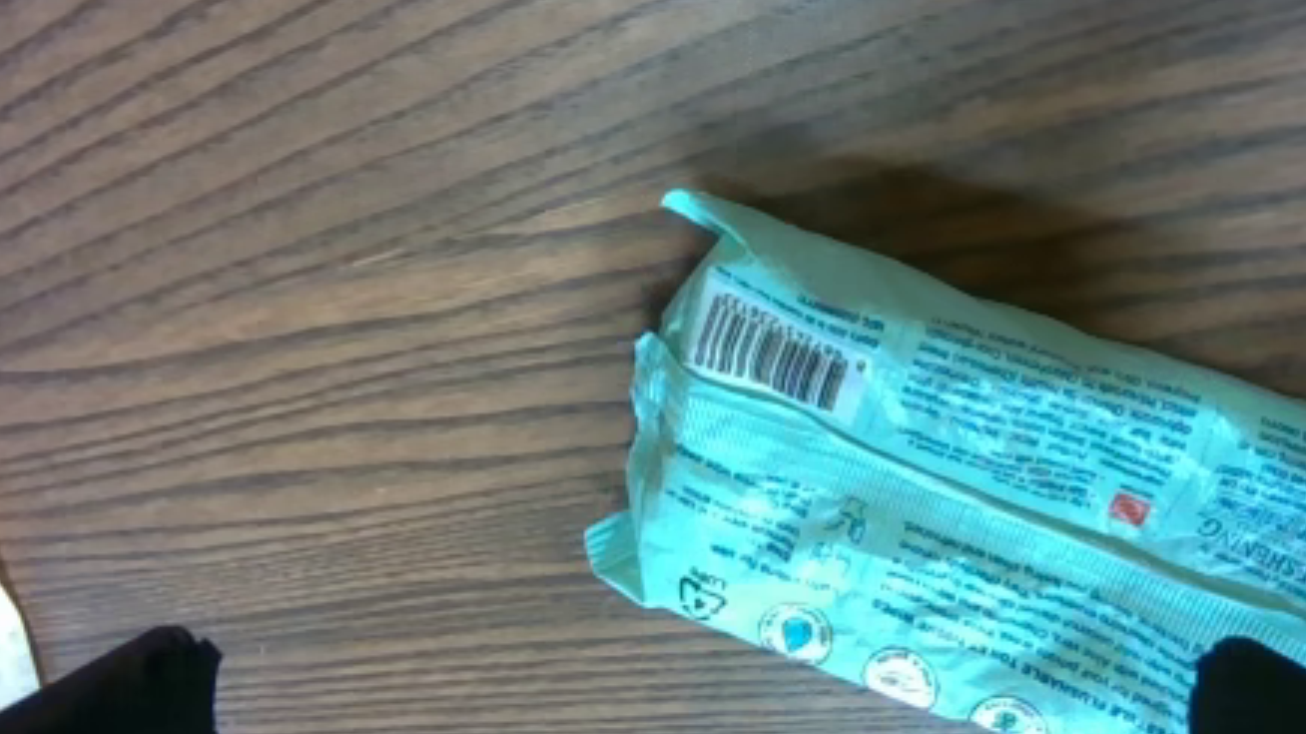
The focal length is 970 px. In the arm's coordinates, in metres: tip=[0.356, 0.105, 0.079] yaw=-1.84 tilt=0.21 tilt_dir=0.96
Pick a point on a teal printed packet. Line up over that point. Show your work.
Teal printed packet: at (972, 501)
Spot straight below the gripper: (804, 421)
Offset right in the picture ~ 0.026 m
Offset up in the picture ~ -0.008 m
Picture right, in the arm's axes = (cos(yaw), sin(yaw)) = (cos(-1.84), sin(-1.84)) = (-0.266, -0.964)
Picture up, in the arm's axes = (-sin(yaw), cos(yaw)) = (0.964, -0.266)
Move = offset right * picture right + offset up * picture up = 0.026 * (-0.266, -0.964) + (-0.008) * (0.964, -0.266) = (-0.015, -0.023) m
New position = tip + move = (0.356, 0.105) + (-0.015, -0.023) = (0.341, 0.082) m
Distance to move = sqrt((-0.015)**2 + (-0.023)**2) = 0.027 m
Already lined up (within 0.02 m)? 0.027 >= 0.02, so no
